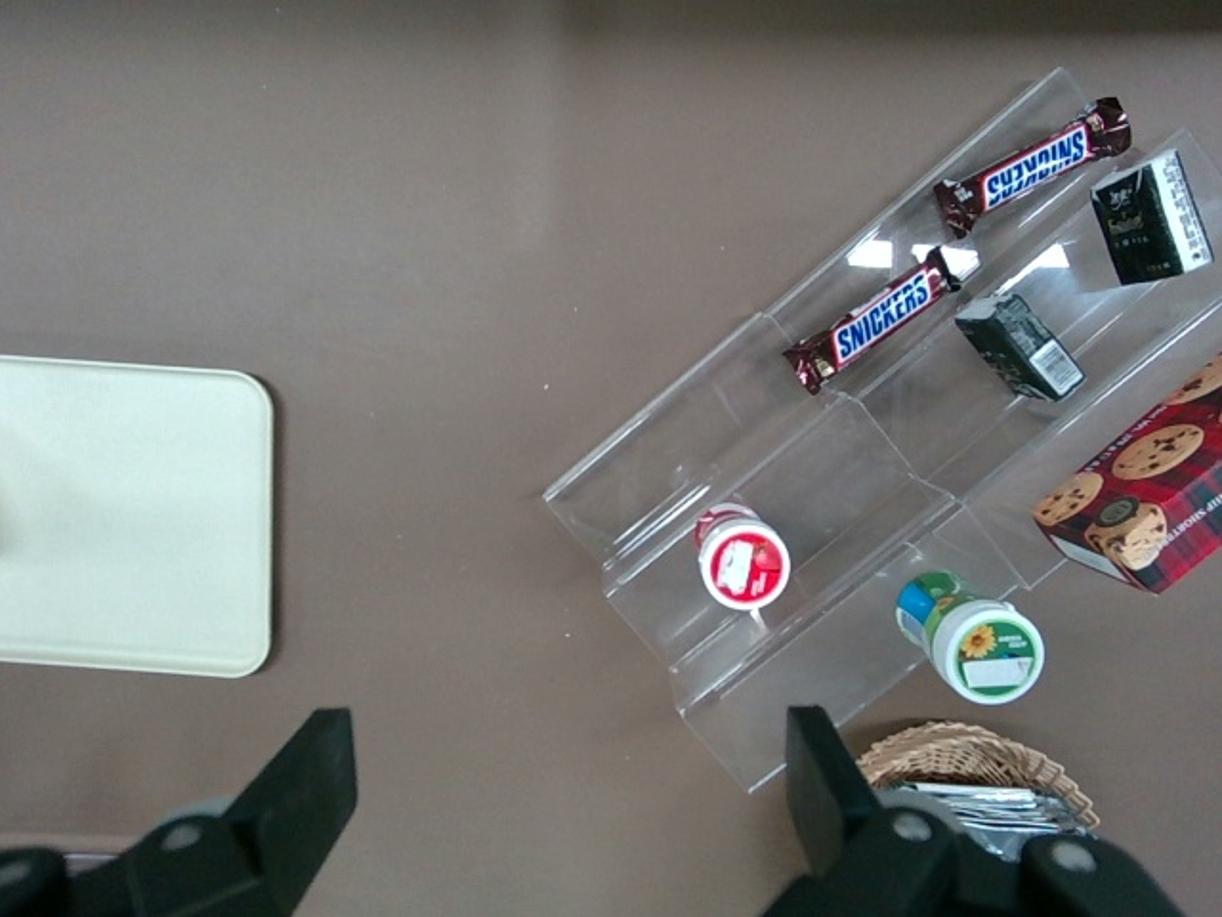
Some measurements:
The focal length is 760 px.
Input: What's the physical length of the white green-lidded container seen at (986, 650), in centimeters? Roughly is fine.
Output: Roughly 8 cm.
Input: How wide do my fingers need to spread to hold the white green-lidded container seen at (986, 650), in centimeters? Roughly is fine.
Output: About 5 cm.
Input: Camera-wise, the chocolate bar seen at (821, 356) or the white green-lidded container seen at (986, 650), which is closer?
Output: The white green-lidded container is closest.
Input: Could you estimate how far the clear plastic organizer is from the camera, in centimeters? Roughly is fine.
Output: Maybe 60 cm.
